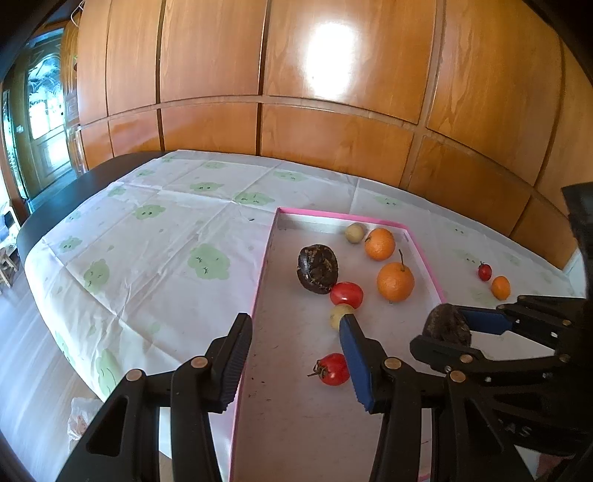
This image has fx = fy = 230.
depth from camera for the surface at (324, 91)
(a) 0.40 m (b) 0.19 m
a
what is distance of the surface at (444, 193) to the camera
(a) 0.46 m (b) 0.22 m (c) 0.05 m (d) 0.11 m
a
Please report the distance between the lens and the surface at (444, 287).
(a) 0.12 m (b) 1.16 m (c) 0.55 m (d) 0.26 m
d
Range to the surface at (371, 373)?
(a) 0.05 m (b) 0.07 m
b
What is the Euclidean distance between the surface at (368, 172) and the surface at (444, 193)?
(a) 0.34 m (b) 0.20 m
b
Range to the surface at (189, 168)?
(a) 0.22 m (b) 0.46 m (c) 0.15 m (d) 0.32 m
b
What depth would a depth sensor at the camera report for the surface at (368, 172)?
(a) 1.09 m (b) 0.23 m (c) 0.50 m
c
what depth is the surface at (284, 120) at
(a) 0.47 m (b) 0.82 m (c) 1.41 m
a
